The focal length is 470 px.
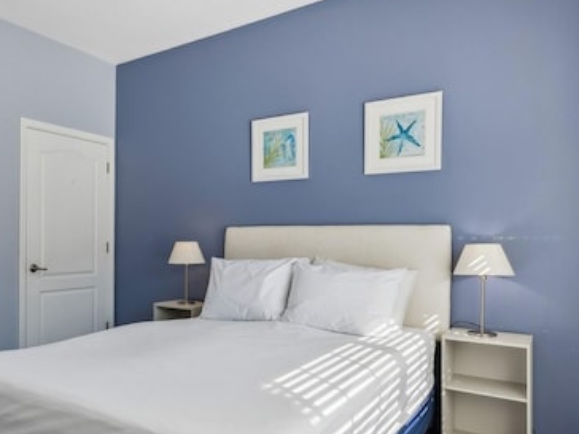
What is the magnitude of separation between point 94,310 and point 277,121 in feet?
7.76

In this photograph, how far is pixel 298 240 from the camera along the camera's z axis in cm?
339

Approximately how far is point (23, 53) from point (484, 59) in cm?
329

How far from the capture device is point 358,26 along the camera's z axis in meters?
3.35

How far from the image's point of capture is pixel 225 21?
12.1 ft

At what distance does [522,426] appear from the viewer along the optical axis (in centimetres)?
273

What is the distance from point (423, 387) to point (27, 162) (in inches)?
127

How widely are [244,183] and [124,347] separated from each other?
1.90 meters

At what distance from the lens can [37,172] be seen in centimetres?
363

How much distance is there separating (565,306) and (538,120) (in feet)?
3.30

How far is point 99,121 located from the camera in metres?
4.25

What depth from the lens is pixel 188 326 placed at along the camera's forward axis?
2684mm

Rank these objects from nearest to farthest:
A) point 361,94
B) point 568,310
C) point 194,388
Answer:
point 194,388, point 568,310, point 361,94

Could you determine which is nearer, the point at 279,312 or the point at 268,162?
the point at 279,312

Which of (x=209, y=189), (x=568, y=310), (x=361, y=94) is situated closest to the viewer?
(x=568, y=310)

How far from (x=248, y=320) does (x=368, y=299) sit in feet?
2.42

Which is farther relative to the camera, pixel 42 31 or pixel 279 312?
pixel 42 31

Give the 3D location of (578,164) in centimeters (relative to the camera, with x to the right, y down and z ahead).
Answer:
(147, -26, 272)

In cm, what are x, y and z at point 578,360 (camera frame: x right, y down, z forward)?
(148, 76, 267)

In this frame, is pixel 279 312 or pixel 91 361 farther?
pixel 279 312

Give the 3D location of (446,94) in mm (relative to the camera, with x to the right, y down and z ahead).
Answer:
(916, -728, 3051)

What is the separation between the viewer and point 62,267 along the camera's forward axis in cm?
383

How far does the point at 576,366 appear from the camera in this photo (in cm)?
268
